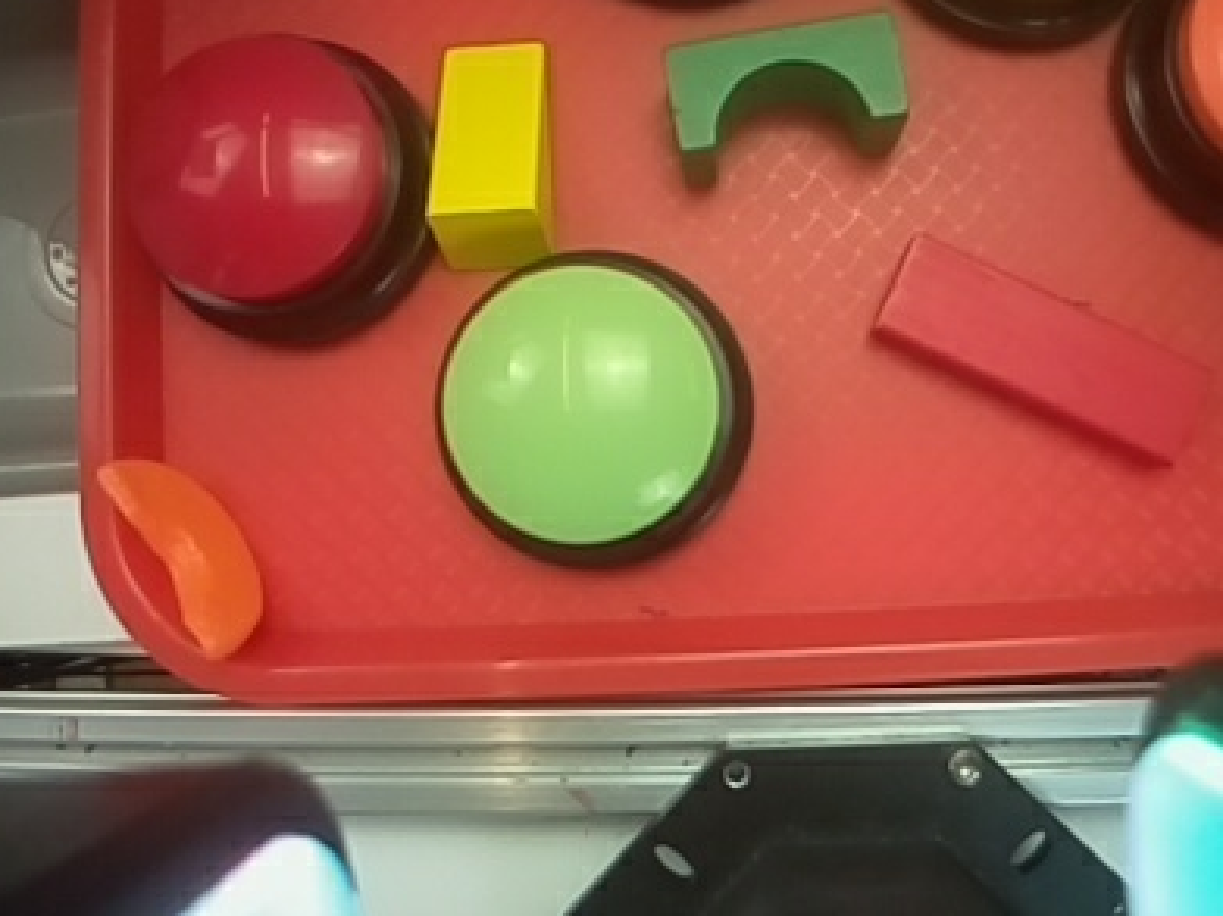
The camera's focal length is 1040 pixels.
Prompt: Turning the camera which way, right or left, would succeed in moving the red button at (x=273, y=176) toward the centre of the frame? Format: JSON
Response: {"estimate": "left"}

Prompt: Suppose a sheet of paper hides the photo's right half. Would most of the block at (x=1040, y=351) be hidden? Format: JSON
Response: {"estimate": "yes"}

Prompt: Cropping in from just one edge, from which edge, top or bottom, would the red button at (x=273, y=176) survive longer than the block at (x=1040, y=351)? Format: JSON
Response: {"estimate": "bottom"}

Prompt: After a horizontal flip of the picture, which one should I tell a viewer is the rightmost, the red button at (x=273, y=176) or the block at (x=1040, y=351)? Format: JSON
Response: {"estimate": "the red button"}

